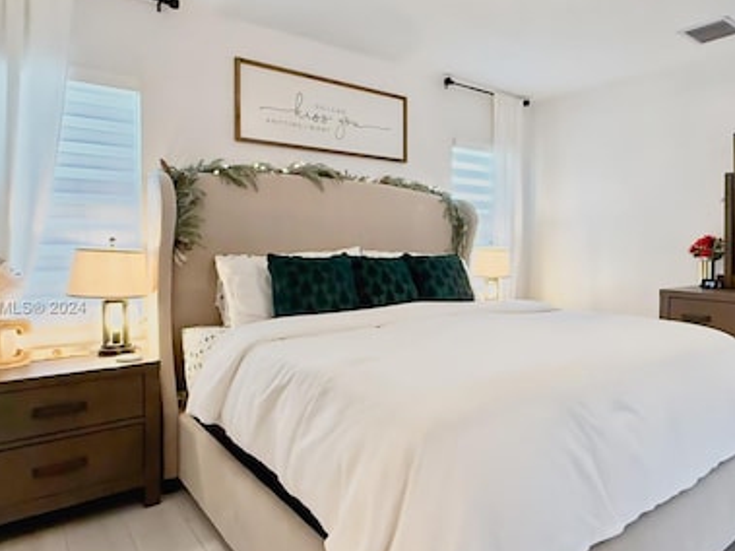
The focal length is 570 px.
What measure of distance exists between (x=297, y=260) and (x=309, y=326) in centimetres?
61

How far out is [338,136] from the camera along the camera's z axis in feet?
11.9

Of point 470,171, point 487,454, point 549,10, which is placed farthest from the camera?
point 470,171

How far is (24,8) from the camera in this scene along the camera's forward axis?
8.93 feet

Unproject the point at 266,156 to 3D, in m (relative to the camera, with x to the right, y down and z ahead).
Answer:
(-0.55, -0.67, 3.43)

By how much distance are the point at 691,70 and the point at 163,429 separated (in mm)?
3726

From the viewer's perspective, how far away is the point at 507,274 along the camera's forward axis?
13.3 feet

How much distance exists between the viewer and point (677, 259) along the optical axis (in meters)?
3.61

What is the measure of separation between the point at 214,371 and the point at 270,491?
0.56 metres

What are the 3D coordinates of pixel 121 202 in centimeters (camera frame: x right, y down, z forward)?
(-116, -34, 299)

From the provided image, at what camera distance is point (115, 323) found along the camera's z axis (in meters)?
2.87

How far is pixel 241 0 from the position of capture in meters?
3.07

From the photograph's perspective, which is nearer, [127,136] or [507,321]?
[507,321]

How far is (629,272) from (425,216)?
157 cm

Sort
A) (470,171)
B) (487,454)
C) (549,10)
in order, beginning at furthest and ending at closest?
1. (470,171)
2. (549,10)
3. (487,454)

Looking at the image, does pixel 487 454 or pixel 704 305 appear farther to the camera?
pixel 704 305

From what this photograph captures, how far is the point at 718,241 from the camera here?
3299 millimetres

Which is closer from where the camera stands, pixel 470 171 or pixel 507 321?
pixel 507 321

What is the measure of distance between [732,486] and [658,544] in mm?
538

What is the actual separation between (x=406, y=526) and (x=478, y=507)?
0.49 ft

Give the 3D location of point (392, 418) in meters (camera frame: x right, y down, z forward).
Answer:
(0.06, 0.33, 1.28)

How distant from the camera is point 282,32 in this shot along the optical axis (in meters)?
3.45

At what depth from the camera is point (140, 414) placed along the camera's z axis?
2.56 meters
